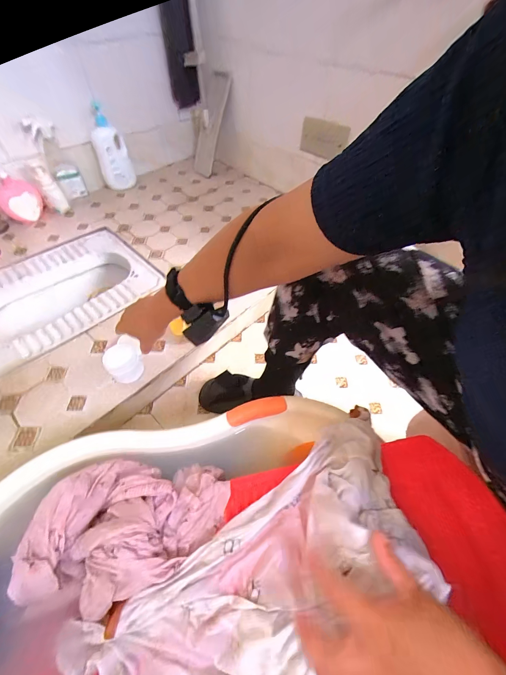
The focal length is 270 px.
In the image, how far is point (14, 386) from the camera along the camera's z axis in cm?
57.0

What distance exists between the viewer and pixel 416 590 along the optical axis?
0.744 feet

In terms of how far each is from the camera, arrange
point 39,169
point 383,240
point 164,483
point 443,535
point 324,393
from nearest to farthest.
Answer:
1. point 383,240
2. point 443,535
3. point 164,483
4. point 324,393
5. point 39,169

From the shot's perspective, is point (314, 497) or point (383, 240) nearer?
point (383, 240)

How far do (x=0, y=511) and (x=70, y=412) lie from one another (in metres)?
0.208

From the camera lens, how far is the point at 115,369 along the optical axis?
1.873 feet

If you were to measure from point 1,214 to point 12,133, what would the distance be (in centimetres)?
24.5

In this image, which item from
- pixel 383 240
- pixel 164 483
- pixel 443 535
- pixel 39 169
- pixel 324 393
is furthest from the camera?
pixel 39 169

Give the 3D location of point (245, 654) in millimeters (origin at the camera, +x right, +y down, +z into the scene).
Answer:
(-8, 308, 258)

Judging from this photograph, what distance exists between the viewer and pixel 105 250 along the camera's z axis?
85.2 centimetres

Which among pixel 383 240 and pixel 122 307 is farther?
pixel 122 307

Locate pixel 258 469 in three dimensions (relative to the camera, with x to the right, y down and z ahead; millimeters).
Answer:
(9, 231, 465)

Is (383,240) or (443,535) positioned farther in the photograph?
(443,535)

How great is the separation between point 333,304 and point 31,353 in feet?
2.186

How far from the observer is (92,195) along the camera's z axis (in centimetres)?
100.9

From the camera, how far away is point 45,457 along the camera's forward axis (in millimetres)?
386

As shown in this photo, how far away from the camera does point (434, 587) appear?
238mm

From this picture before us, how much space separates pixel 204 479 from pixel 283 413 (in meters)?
0.154

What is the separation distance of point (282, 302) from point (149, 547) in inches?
14.54

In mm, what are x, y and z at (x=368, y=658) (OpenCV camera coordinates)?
(92, 254, 210)

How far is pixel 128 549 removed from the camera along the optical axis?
305 millimetres

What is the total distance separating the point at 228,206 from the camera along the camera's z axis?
1049 mm

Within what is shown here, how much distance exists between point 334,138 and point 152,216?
70.4 centimetres
